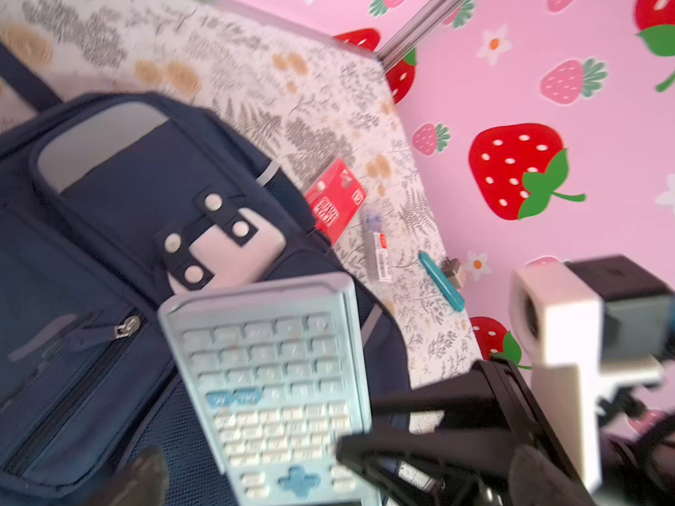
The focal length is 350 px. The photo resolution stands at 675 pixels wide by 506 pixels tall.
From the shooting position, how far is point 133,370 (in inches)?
9.67

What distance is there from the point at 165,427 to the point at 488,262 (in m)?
0.666

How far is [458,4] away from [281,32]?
0.369 m

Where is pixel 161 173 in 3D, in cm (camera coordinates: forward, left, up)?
(30.0, 14.9, 6.2)

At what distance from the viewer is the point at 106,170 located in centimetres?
27.4

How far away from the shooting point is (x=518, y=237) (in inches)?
26.98

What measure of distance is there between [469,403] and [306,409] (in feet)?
0.276

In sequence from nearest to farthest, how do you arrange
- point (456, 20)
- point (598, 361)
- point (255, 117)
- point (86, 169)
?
point (598, 361) → point (86, 169) → point (255, 117) → point (456, 20)

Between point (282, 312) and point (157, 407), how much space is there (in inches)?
6.28

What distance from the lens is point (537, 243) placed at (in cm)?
66.6

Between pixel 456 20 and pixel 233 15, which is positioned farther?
pixel 456 20

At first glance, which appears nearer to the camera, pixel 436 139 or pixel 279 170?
pixel 279 170

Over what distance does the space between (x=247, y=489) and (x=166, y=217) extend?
20.7 cm

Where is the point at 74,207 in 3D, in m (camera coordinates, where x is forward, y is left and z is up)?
(0.256, 0.190, 0.030)

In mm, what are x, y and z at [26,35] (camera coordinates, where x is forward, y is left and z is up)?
(336, 289, 190)

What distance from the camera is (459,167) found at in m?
0.744

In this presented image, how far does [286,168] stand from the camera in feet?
1.647

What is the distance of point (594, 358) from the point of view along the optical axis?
115 millimetres

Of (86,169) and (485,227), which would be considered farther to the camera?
(485,227)

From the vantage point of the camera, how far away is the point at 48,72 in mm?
339

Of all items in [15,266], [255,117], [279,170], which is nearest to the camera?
[15,266]

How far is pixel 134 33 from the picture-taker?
0.408 meters

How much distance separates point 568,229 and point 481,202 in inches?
6.48
